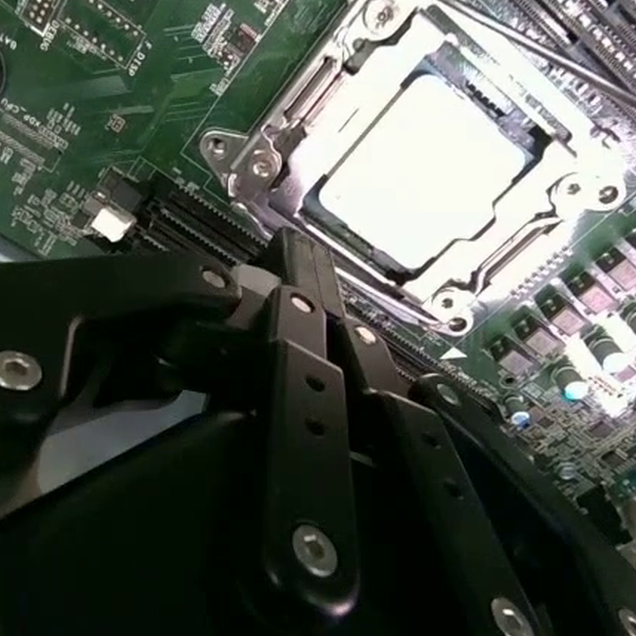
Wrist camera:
Q: If the cpu slid steadily rightward across the picture while the socket stayed put, would their side-to-side gap shrink at first?
A: No.
Q: If only the left half of the picture were blacked out, would the cpu be mostly blacked out too?
A: No.
